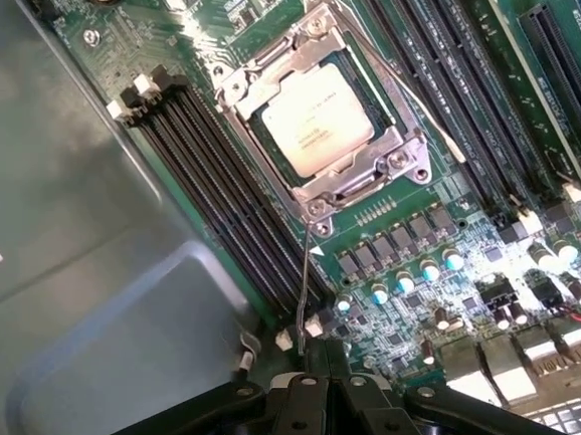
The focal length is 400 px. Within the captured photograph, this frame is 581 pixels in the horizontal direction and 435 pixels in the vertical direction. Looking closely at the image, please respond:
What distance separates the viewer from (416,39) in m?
0.171

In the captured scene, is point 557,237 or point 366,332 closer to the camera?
point 557,237

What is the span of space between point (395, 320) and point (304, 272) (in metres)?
0.058

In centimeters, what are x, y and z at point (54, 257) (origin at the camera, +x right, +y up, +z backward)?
(-8.8, -1.5, -14.6)

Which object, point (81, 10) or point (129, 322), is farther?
point (81, 10)

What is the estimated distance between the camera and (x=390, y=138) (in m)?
0.180

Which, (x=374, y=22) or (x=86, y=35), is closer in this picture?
(x=374, y=22)

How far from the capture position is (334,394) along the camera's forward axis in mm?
109

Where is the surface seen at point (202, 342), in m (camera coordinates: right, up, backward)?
(-0.043, -0.061, -0.191)

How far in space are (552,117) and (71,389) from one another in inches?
7.44

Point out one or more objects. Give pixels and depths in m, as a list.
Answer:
- grey case wall (75, 235): 0.160 m
- green motherboard (455, 199): 0.190 m
- cpu (316, 121): 0.186 m

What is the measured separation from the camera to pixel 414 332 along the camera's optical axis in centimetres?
21.7

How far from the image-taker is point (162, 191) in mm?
220

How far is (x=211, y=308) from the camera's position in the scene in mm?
211

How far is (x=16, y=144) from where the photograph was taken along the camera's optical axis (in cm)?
15.9

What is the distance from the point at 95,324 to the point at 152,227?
0.219ft

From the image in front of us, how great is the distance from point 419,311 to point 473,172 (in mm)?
80

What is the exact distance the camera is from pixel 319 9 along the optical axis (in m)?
0.174
